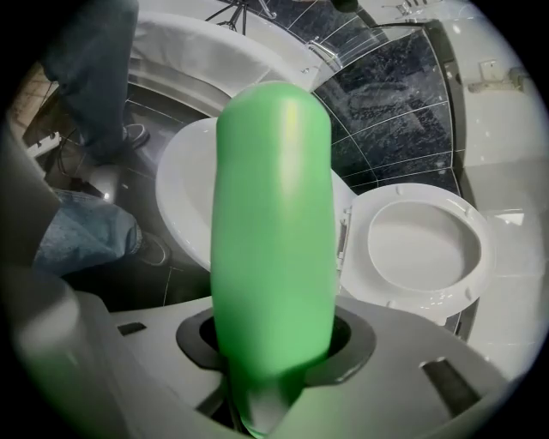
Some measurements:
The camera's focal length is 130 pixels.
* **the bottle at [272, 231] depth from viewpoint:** 48 mm
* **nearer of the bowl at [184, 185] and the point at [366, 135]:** The bowl at [184, 185]
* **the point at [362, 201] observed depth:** 344 mm
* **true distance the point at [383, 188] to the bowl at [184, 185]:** 497 mm
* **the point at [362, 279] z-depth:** 272 mm
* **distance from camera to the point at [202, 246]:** 193 mm
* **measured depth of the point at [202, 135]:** 196 mm
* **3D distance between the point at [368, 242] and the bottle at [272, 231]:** 313 mm
